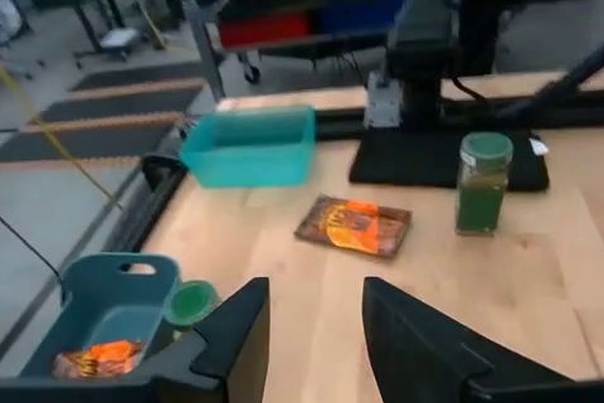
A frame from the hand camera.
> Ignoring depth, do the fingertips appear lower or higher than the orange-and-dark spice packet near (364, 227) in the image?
The fingertips are lower in the image.
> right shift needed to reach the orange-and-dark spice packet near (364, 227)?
Yes.
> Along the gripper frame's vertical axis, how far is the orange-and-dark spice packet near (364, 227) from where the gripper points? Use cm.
For the arm to point straight at the orange-and-dark spice packet near (364, 227), its up/down shift in the end effector's frame is 10.6 centimetres down.
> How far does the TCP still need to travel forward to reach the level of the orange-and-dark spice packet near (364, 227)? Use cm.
The gripper's remaining advance to be level with the orange-and-dark spice packet near (364, 227) is 35.9 centimetres.
